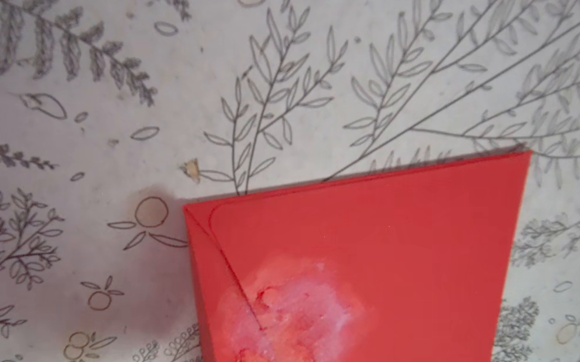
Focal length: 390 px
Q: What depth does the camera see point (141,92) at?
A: Point (141,92) sits about 9.0 centimetres away.
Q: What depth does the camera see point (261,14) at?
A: Point (261,14) sits about 9.7 centimetres away.
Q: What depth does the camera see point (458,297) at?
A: Point (458,297) sits about 14.1 centimetres away.
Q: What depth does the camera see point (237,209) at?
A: Point (237,209) sits about 10.4 centimetres away.
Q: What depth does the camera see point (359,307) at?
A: Point (359,307) sits about 12.6 centimetres away.
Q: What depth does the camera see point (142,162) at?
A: Point (142,162) sits about 9.3 centimetres away.
